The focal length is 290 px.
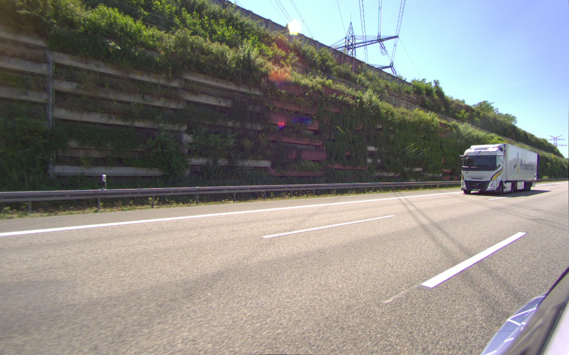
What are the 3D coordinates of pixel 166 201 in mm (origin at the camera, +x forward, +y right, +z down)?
(14069, -5475, 1233)

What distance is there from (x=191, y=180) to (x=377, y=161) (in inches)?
763

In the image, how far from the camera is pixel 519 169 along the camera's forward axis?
25.7 m

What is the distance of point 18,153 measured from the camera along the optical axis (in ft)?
39.2

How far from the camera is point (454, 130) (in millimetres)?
44183

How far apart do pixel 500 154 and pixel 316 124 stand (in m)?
13.9

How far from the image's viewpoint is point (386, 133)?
101 ft

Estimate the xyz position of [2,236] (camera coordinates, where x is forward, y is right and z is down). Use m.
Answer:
(6.50, -6.16, 1.33)

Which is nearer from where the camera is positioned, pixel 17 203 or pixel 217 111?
pixel 17 203

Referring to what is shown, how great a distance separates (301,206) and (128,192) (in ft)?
23.2

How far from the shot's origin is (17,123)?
37.8ft

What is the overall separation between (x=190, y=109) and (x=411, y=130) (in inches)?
1072

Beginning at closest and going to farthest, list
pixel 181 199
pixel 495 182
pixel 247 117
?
pixel 181 199, pixel 247 117, pixel 495 182

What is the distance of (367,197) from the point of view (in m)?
17.8

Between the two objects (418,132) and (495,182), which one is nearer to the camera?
(495,182)

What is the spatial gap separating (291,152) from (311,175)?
7.48ft

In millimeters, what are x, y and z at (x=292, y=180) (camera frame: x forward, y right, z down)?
(20973, 806, 473)

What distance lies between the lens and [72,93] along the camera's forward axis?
13.6 metres

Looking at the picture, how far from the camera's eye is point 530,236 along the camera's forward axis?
22.9 feet

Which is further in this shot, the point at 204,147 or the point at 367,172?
the point at 367,172

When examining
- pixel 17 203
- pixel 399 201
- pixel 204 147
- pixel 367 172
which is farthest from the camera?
pixel 367 172

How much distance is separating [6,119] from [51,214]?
4.74 metres

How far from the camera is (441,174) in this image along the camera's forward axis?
38851 mm
